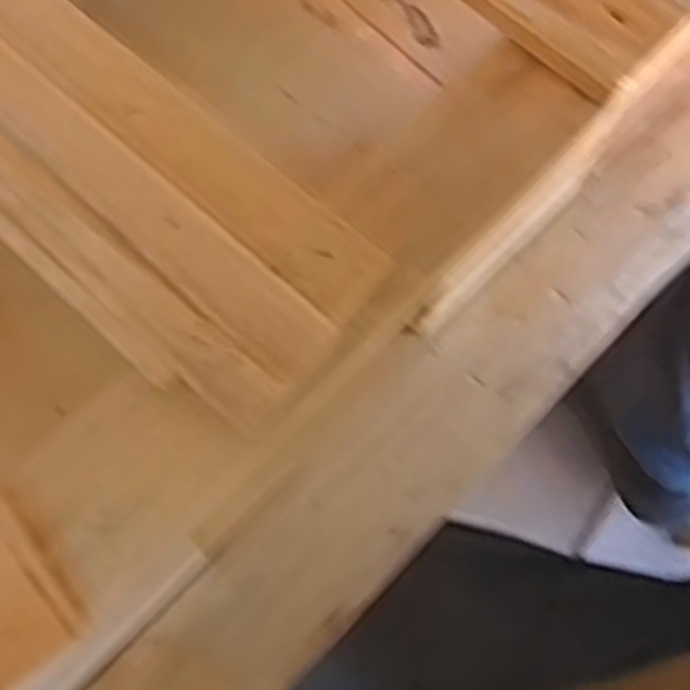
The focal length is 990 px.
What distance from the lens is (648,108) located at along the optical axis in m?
0.559

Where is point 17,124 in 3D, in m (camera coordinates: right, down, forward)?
(-0.136, -0.092, 0.394)

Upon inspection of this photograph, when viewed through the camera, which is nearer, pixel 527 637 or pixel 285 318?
pixel 285 318

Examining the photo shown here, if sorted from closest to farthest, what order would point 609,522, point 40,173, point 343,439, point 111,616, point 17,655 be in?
point 17,655, point 40,173, point 111,616, point 343,439, point 609,522

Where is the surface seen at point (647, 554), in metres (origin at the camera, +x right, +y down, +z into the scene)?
(0.305, 0.207, 1.080)

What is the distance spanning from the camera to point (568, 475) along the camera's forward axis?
3.672 feet

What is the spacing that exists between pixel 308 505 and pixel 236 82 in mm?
252

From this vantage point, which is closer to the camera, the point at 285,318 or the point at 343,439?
the point at 285,318

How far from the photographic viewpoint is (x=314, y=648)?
46.7cm

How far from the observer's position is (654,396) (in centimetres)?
95.6

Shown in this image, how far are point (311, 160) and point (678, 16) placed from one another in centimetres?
20.8

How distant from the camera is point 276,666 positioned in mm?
463

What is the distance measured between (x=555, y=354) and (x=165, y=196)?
22.7 cm

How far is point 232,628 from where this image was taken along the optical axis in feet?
1.523

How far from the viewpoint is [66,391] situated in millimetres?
508

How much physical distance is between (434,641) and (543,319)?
17.6 centimetres

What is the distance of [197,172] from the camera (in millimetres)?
397

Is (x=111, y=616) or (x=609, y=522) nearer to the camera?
(x=111, y=616)

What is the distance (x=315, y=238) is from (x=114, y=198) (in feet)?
0.268

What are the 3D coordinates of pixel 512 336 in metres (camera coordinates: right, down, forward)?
(0.083, -0.006, 0.511)

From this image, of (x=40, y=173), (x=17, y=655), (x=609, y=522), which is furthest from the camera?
(x=609, y=522)

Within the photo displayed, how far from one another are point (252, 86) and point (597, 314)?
23.5 centimetres

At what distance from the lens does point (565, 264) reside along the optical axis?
523mm
